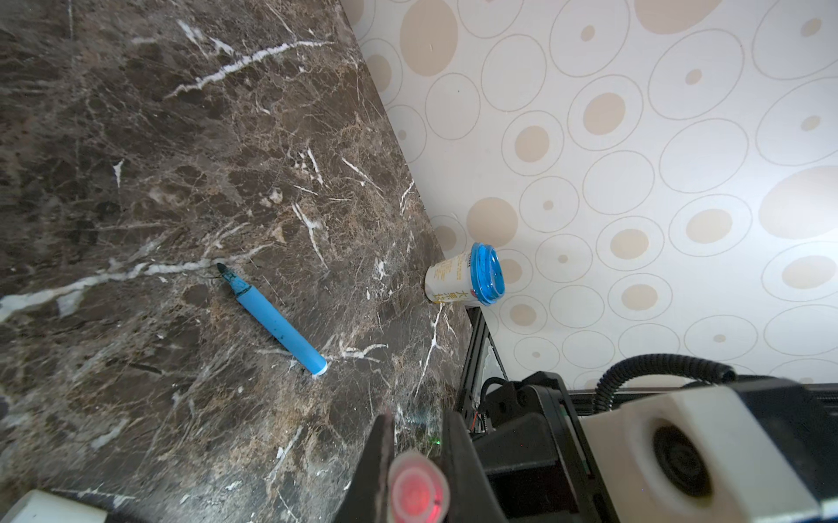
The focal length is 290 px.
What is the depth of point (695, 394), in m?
0.087
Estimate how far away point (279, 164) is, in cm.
28.9
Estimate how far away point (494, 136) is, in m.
0.540
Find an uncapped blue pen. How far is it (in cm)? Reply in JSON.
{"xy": [277, 323], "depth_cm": 23.6}
